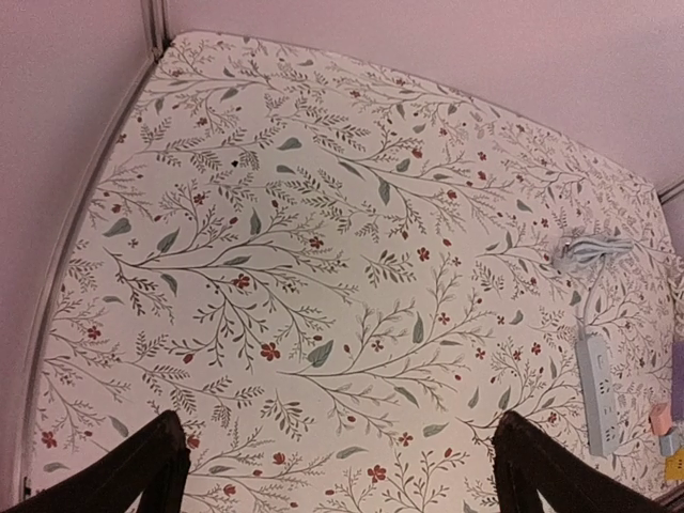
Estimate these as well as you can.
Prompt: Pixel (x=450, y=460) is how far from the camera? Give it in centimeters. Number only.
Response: 33.5

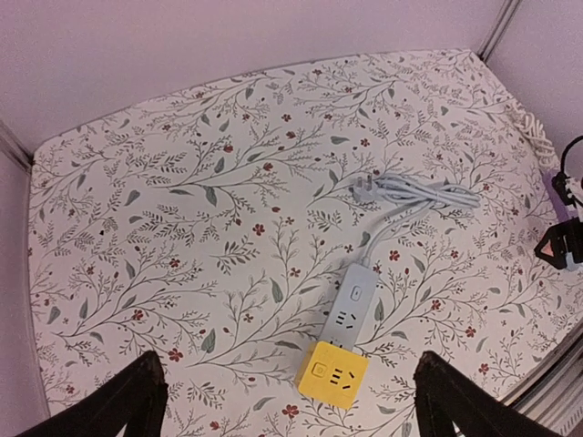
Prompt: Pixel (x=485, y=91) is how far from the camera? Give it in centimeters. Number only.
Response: 60.9

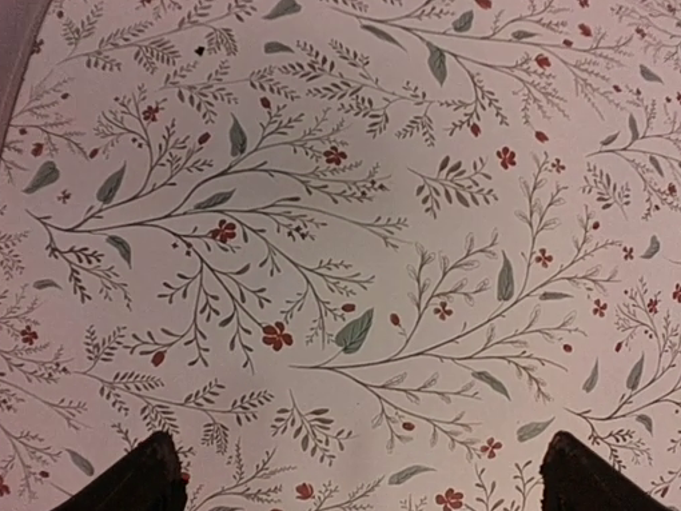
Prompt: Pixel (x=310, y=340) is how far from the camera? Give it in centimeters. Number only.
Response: 28.6

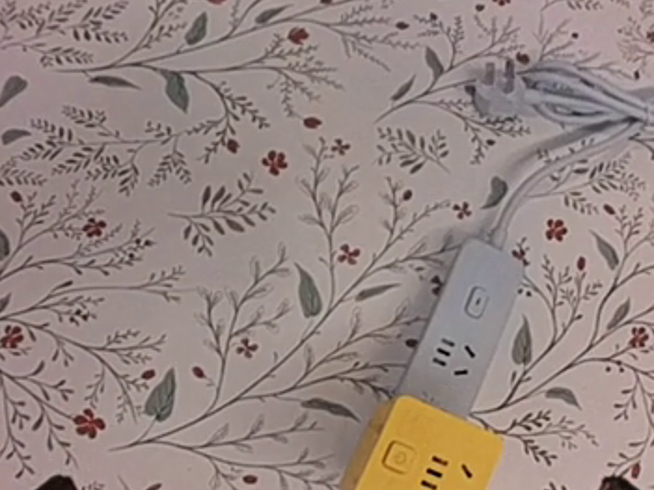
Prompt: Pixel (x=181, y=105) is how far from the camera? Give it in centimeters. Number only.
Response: 42.9

